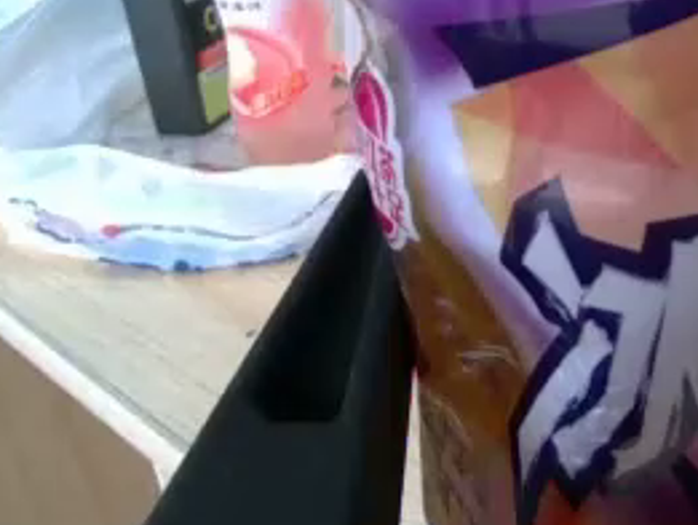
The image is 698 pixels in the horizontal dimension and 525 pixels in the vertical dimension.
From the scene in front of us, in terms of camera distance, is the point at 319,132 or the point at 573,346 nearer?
the point at 573,346

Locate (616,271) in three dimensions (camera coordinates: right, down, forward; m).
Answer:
(0.022, 0.001, 0.071)

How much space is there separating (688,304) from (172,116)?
0.491 m

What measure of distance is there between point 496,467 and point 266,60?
1.227 ft

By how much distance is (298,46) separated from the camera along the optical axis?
1.454 ft

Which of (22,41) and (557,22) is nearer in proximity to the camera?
(557,22)

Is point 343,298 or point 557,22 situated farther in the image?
point 343,298

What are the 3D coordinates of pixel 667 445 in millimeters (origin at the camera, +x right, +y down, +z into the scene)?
(29, 17, 80)

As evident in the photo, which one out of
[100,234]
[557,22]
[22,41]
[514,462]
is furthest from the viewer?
[22,41]

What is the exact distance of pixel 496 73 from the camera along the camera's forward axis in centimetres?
6.9

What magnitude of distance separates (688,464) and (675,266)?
22mm

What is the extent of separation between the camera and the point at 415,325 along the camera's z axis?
0.095m

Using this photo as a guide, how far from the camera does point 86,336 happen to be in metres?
0.378

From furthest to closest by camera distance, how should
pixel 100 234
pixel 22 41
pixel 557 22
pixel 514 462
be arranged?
pixel 22 41 > pixel 100 234 > pixel 514 462 > pixel 557 22

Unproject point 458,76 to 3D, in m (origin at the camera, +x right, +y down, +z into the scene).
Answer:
(0.009, -0.015, 0.071)

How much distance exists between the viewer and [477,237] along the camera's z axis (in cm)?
7.7

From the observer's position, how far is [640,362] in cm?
7.5

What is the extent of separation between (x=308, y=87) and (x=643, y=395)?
39.0cm

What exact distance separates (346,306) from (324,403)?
0.011m

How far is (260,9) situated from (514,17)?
15.02 inches

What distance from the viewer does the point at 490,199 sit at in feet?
0.244

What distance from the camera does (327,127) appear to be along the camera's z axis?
45.9cm

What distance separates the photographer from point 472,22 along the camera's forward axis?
0.224 feet
